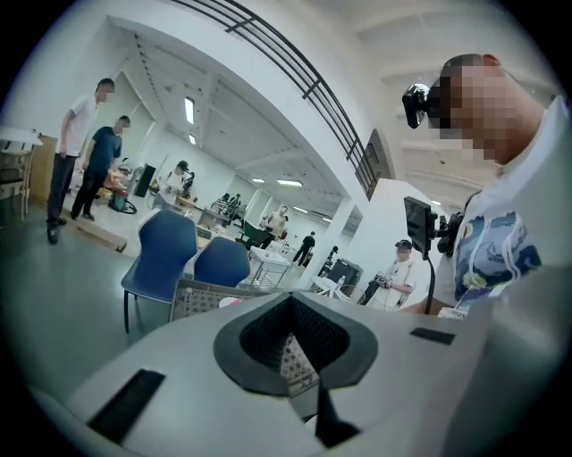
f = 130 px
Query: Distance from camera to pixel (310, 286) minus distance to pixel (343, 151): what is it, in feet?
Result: 1.9 feet
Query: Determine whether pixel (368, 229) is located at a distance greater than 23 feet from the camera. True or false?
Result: False
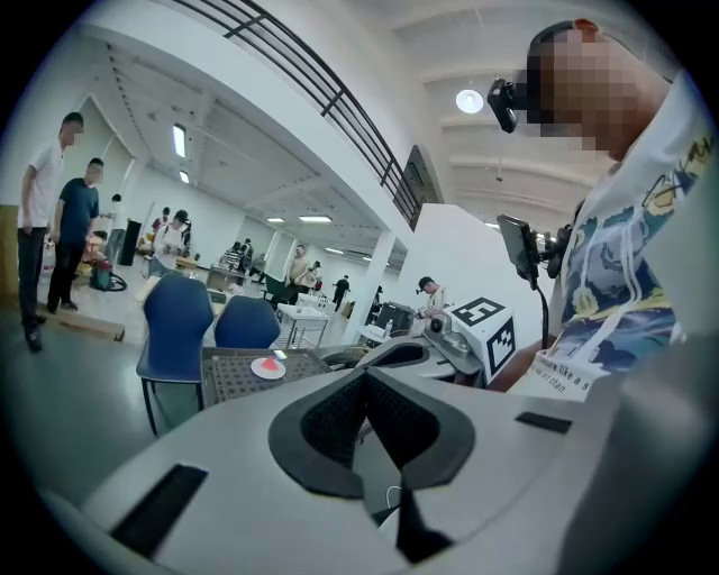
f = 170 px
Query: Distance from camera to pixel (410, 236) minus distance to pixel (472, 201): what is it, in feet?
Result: -5.7 feet
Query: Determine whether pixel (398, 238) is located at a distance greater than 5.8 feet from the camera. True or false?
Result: True
